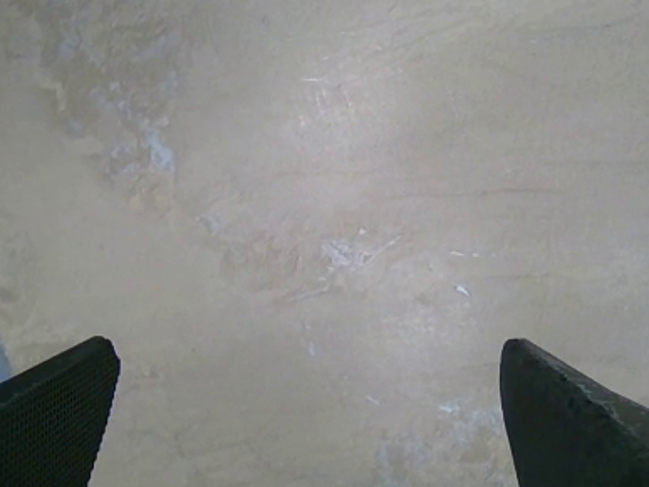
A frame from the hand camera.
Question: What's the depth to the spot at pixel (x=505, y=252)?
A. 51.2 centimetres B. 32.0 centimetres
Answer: B

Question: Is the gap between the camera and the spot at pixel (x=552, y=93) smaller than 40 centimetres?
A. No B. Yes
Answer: B

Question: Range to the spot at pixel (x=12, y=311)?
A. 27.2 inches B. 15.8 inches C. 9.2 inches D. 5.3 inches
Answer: B

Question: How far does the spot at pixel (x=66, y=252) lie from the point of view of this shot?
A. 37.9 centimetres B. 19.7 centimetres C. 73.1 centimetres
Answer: A

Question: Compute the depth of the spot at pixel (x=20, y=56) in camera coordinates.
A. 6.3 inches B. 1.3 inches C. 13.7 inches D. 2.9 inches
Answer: C

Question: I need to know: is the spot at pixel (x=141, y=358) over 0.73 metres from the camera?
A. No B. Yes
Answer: A

